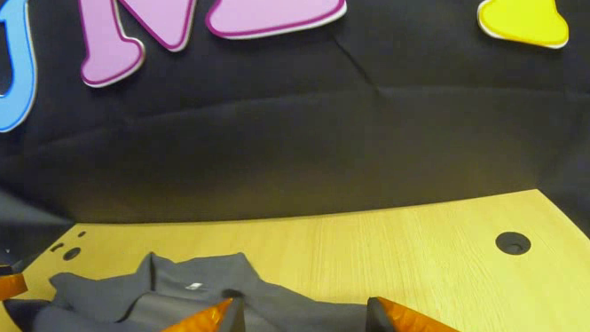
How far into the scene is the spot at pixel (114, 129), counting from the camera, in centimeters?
37.1
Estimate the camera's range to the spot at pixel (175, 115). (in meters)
0.354
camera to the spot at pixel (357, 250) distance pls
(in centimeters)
36.4
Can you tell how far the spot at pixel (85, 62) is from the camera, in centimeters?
29.8
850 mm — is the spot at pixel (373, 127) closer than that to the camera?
yes
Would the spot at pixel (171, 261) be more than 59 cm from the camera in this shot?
no
